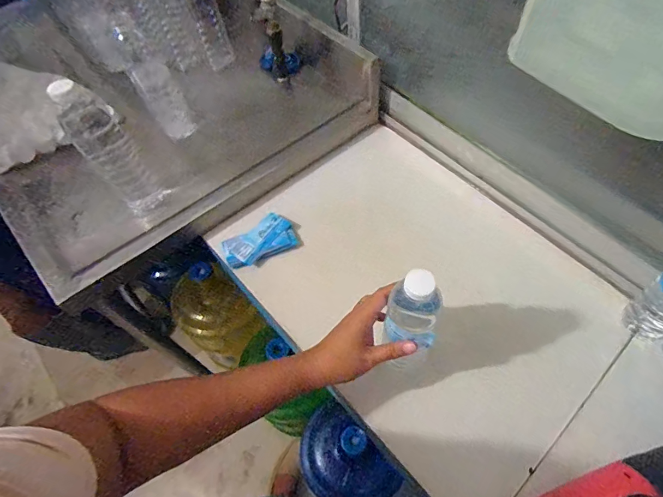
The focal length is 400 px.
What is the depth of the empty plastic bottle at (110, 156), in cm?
56.5
